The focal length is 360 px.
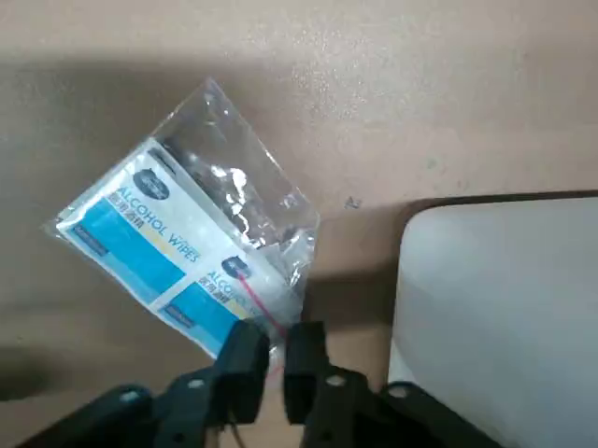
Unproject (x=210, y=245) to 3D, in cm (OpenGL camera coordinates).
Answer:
(-3.9, -0.7, -15.5)

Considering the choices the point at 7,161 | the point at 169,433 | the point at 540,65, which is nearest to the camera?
the point at 169,433

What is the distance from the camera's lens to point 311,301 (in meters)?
0.173

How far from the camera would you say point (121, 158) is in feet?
0.453

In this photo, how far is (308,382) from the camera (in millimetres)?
110

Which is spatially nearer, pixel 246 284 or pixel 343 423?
pixel 343 423

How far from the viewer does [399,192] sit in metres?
0.162

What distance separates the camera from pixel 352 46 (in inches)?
5.45

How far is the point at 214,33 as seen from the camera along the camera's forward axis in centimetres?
12.9

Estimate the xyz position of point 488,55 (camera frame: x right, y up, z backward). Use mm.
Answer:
(77, 71, -148)

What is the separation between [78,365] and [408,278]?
0.153 m

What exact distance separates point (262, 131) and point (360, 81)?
0.143 ft

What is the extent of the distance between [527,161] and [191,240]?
15.7 centimetres

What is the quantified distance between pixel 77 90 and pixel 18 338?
4.30 inches

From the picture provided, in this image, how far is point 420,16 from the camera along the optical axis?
0.456 ft

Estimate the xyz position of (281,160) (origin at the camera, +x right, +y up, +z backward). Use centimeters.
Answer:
(-0.8, 2.8, -14.9)

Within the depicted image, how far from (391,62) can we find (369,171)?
4.4 centimetres

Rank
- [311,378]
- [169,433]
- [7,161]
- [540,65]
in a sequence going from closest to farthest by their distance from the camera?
[169,433] < [311,378] < [7,161] < [540,65]

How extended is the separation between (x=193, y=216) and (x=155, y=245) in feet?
0.067

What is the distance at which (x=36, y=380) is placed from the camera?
16.3 cm

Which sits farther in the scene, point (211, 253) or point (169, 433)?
point (211, 253)

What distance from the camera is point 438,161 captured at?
6.31 inches

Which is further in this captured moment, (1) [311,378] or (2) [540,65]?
(2) [540,65]
